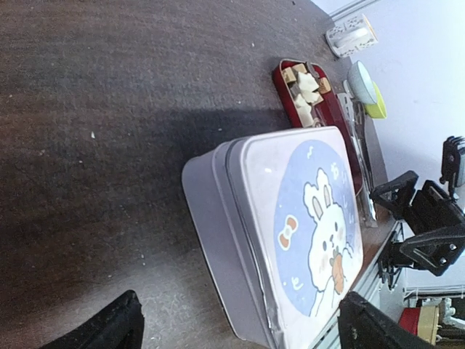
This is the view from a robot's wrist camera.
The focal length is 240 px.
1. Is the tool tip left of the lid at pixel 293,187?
Yes
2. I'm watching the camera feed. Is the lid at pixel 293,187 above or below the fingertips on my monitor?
Above
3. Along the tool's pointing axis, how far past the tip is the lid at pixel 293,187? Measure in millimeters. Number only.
94
